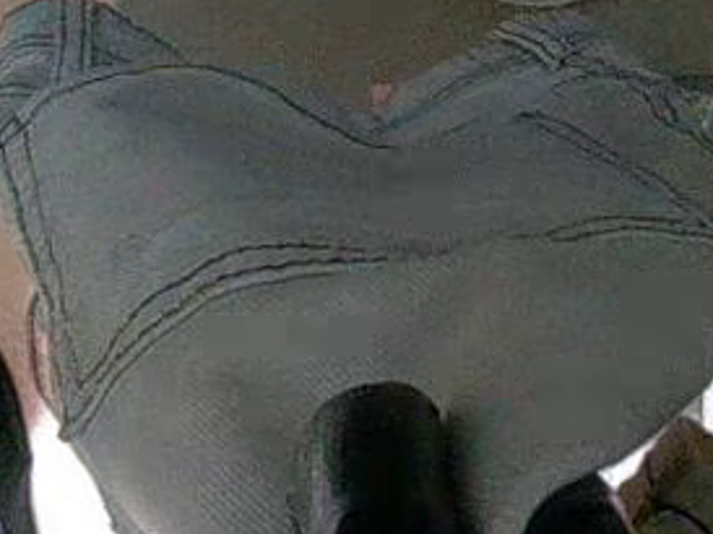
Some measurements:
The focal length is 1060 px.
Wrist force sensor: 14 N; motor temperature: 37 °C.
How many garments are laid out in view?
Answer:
Just one.
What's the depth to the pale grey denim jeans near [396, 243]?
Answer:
15.4 cm
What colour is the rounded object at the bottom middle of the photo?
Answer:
Black.
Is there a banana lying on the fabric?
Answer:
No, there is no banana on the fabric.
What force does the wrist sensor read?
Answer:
The wrist force sensor reads 14 N.
